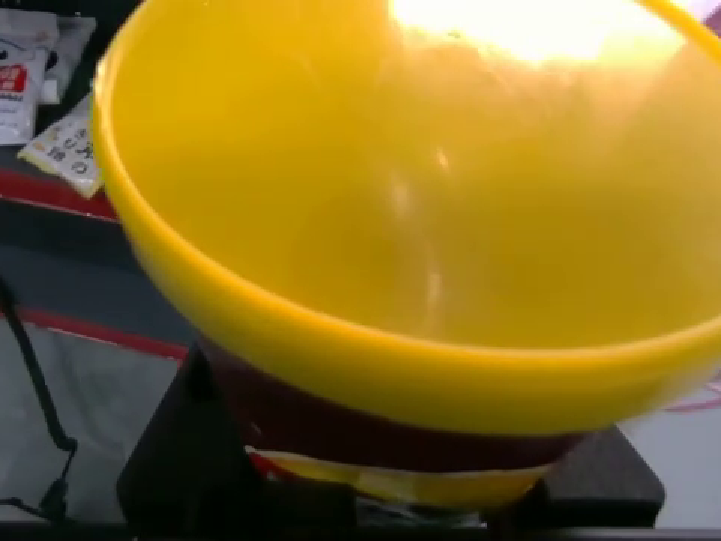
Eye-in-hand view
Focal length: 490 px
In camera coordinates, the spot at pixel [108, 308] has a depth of 95.3 cm.
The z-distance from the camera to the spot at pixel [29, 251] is 98.2 cm.
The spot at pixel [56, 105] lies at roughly 66.7 cm from the camera.
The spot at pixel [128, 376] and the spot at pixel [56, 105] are 57.6 cm apart.
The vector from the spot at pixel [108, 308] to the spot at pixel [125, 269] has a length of 9.0 cm.
